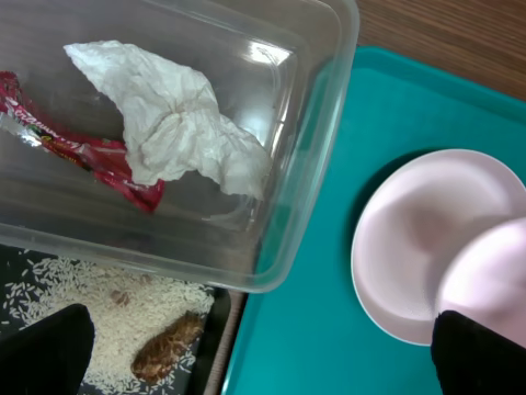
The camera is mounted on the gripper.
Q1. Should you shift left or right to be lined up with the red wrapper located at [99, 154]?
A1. left

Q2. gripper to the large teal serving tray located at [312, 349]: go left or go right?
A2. right

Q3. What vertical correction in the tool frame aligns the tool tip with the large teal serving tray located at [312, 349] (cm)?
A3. 21.2 down

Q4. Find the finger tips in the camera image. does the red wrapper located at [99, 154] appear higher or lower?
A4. higher

